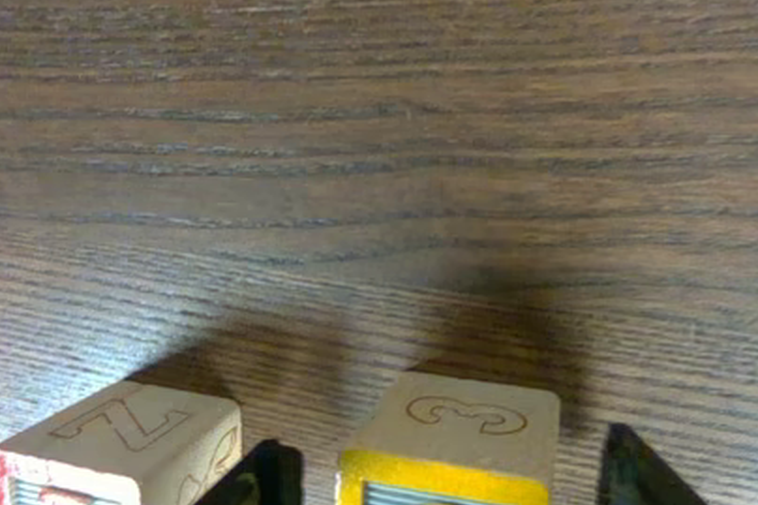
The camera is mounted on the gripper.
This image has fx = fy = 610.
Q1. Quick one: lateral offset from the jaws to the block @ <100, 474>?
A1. From here, 5.1 centimetres left.

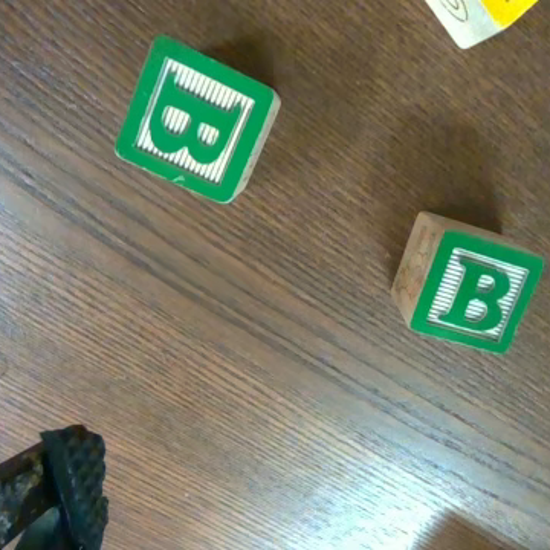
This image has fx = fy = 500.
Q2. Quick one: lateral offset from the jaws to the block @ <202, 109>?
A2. From here, 3.4 centimetres left.

